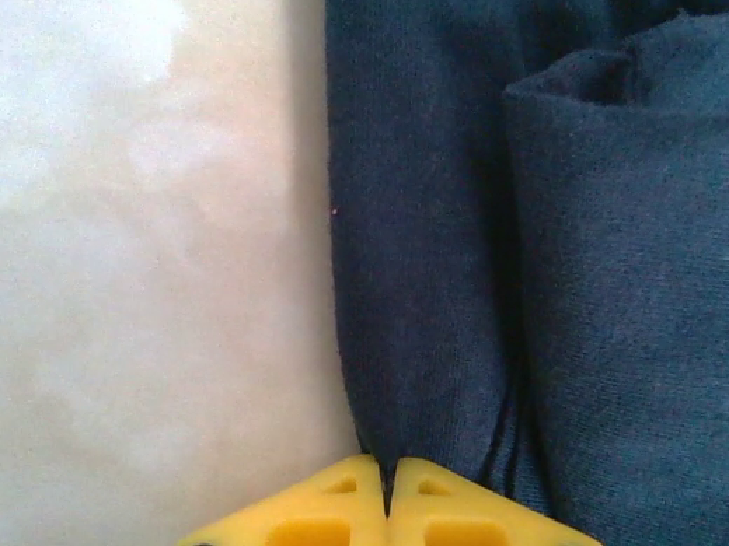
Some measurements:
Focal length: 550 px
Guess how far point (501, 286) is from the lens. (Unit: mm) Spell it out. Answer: Ninety-two millimetres
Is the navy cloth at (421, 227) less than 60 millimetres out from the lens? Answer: No
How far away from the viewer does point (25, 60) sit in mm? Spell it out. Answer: Seventy-five millimetres
